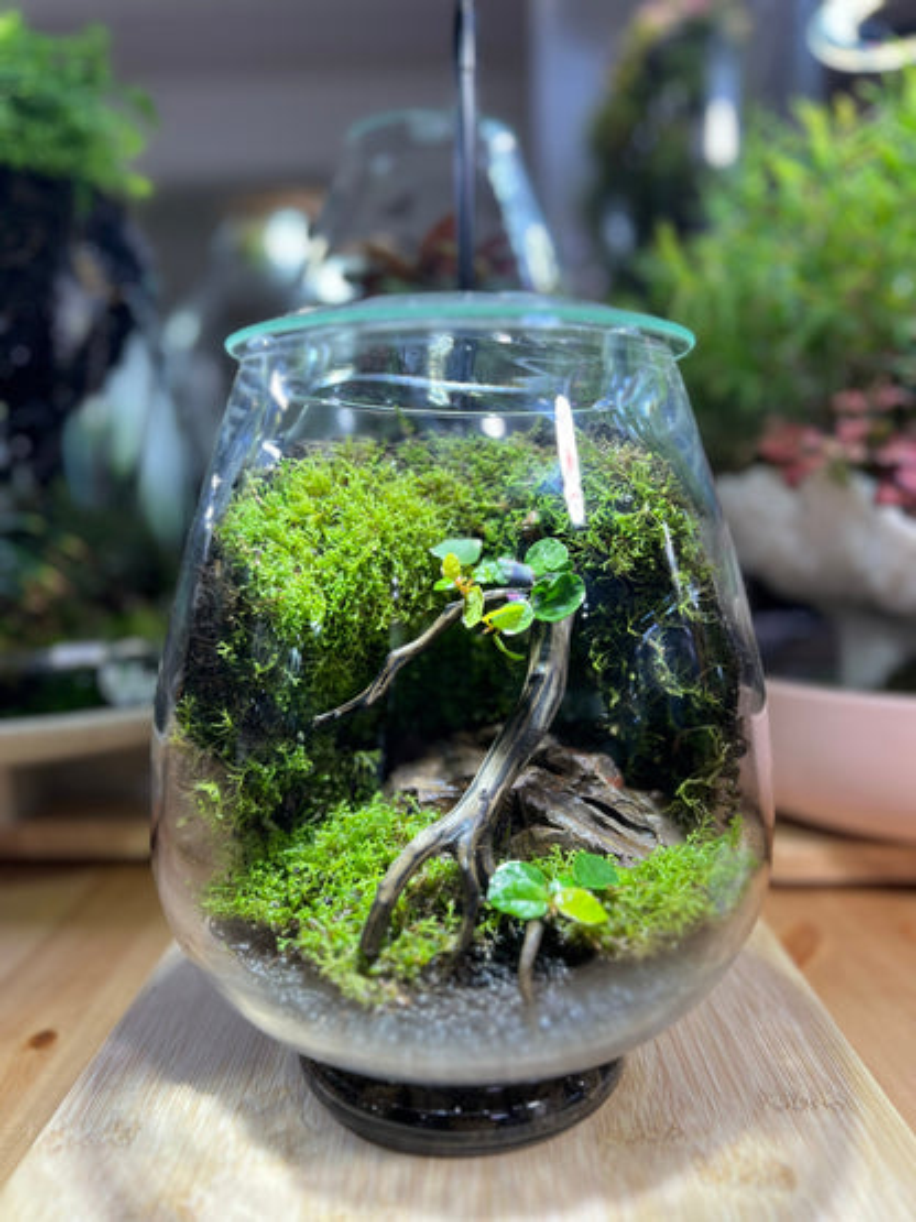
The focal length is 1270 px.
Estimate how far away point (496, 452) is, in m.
0.34
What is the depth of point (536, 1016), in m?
0.28
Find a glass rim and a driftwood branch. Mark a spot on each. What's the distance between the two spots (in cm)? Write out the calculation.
Glass rim: at (463, 311), depth ~ 28.7 cm
Driftwood branch: at (481, 793), depth ~ 30.8 cm
Offset across the image ~ 11.3 cm
Depth offset = 30.8 - 28.7 = 2.1 cm
Total distance = sqrt(offset across the image**2 + depth offset**2) = sqrt(11.3**2 + 2.1**2) = 11.5 cm
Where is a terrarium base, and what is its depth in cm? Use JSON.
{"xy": [459, 1108], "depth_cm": 30.2}
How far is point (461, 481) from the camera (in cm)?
33.6
